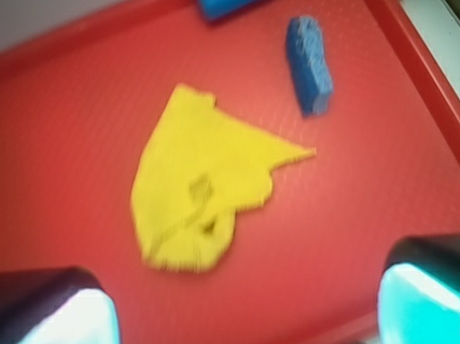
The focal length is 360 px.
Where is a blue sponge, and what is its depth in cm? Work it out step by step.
Pixel: (309, 65)
Edge pixels: (298, 16), (319, 114)
Size in the image = √((319 - 298)² + (114 - 16)²) = 100 px
Real size ≈ 7.7 cm
Depth = focal length × real size / size in the image = 360 × 7.7 / 100 = 27.7 cm
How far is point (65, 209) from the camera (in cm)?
26.6
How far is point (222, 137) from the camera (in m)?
0.265
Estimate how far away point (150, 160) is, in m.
0.248
